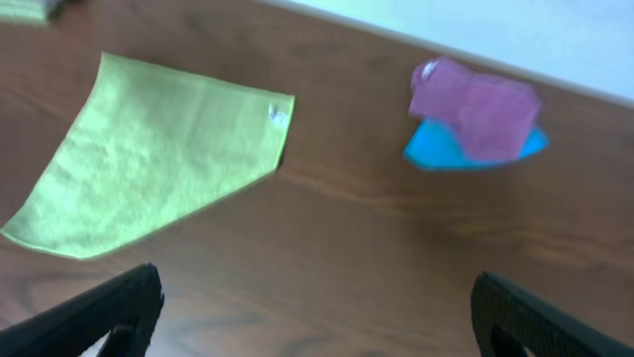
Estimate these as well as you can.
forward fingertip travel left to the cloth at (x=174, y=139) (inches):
15
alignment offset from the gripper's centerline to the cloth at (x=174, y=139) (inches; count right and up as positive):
[-8, -3]
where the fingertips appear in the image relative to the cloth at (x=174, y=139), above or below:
below
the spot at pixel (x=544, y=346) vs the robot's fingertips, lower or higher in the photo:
lower
